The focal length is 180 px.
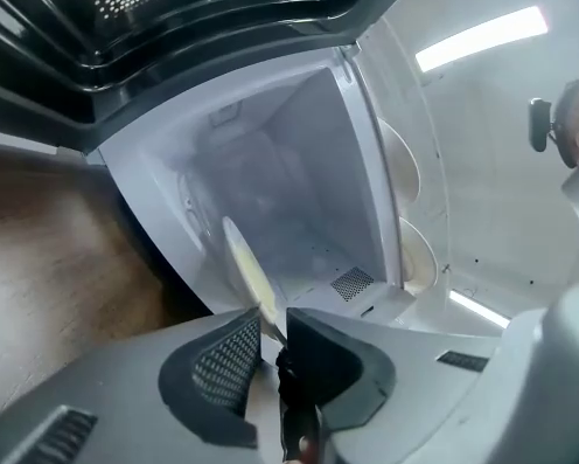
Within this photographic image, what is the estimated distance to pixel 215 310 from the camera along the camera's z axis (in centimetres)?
15.9

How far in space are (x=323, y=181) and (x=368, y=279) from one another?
168 millimetres

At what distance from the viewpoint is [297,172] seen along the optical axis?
1.183 ft

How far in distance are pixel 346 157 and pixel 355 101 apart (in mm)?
59

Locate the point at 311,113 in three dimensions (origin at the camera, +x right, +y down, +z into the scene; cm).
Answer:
(2.7, -13.9, 18.2)

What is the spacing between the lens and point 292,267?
348mm

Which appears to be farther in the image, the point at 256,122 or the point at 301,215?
the point at 301,215

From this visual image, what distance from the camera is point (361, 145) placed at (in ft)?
0.506

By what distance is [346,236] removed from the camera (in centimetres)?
29.3

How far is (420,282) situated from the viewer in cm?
22.6

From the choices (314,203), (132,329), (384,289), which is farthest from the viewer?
(314,203)

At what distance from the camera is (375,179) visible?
173mm

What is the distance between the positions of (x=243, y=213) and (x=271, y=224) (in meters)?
0.075

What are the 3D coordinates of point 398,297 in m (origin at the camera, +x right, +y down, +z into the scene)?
(0.172, 0.105, 0.250)

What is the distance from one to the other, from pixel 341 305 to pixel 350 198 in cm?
15.1

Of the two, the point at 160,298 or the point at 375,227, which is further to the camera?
the point at 375,227

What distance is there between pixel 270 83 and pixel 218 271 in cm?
16.5

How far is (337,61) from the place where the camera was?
0.118m

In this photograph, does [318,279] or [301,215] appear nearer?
[318,279]

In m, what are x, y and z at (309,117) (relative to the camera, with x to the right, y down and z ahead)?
(0.027, -0.139, 0.189)

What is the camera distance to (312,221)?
42.0cm

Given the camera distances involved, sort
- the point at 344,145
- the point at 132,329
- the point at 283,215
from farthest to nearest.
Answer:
the point at 283,215, the point at 344,145, the point at 132,329

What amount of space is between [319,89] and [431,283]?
28.0 cm
